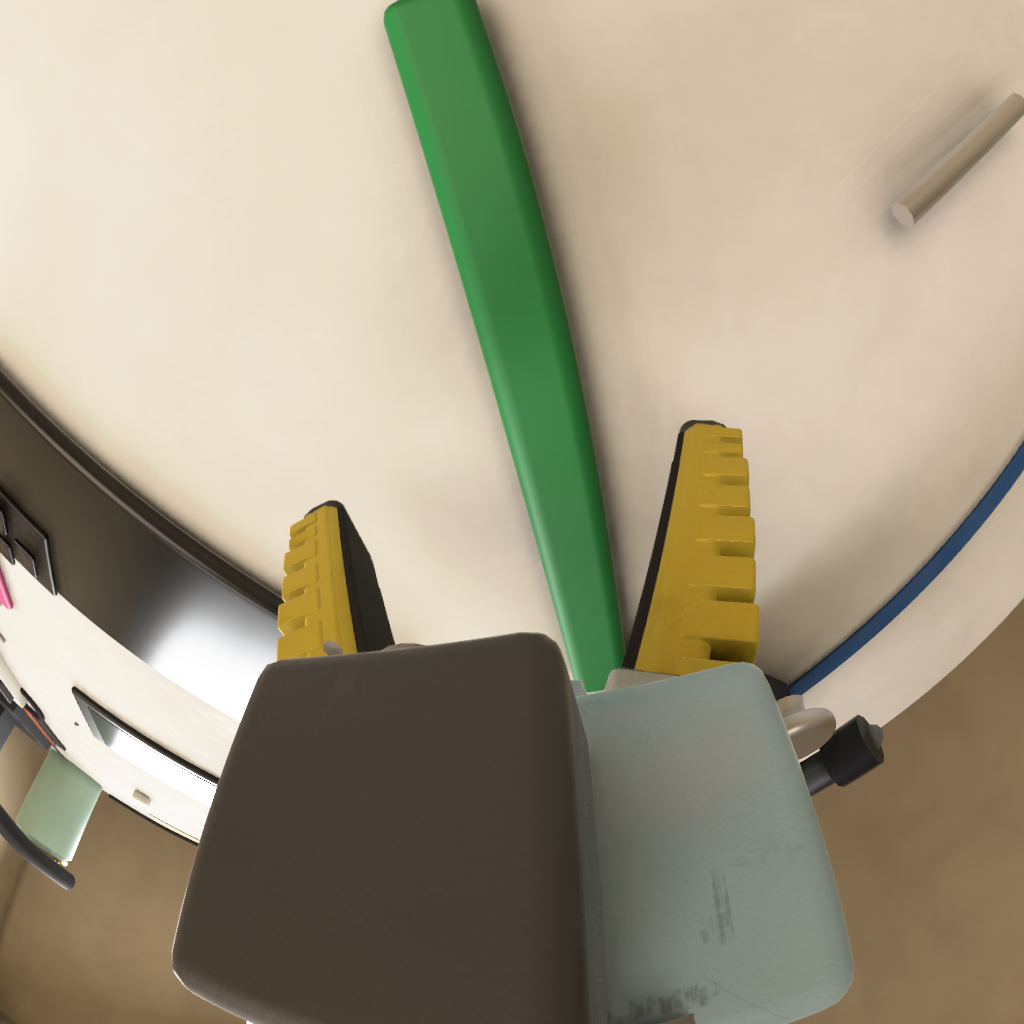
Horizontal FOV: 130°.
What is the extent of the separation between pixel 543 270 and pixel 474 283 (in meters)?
0.023

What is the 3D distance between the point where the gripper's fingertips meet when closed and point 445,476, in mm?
63

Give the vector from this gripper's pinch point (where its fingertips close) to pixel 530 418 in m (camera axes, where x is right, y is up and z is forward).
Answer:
(0.007, 0.029, 0.019)

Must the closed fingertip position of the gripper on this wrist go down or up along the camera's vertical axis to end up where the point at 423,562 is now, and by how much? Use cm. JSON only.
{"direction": "down", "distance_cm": 3.0}

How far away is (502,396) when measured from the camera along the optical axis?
159 millimetres

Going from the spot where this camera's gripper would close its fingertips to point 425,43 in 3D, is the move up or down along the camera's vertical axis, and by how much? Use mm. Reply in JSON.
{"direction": "up", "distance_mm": 146}

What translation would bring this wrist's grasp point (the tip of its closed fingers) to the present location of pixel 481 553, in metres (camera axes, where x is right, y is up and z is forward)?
(-0.015, -0.025, 0.077)

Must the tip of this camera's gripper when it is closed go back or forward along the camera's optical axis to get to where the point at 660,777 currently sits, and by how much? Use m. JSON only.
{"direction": "back", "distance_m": 0.102}

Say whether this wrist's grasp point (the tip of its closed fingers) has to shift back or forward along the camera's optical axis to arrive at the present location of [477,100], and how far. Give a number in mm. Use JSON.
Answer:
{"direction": "back", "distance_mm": 43}

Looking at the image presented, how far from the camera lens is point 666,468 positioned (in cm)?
19.0

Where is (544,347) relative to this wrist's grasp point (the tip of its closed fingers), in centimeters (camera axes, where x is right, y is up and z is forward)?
(1.1, 5.2, 0.4)

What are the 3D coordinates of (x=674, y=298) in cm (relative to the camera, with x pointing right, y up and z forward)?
(6.1, 8.1, 15.0)

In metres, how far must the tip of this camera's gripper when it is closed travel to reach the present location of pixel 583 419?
0.045

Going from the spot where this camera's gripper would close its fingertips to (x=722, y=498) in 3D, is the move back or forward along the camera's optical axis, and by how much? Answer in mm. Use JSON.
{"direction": "back", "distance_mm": 51}

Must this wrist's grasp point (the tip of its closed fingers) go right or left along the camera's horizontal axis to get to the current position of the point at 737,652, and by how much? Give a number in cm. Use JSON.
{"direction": "right", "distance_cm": 3.7}

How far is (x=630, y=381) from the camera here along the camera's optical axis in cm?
16.9

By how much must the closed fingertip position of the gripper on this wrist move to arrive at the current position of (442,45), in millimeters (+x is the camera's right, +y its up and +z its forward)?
(-22, 145, -55)

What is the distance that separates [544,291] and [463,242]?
3.2 centimetres

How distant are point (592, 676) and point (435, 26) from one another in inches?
12.07

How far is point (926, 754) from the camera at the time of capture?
939 millimetres
